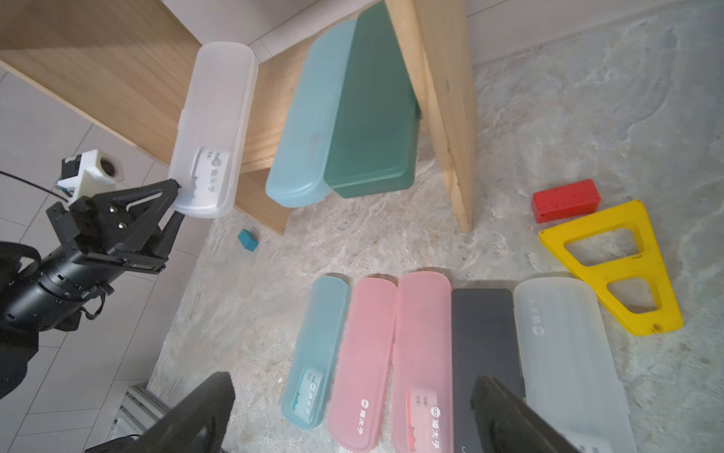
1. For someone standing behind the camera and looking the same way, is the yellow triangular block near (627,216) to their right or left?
right
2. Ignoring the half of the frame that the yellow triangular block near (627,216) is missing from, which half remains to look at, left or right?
right
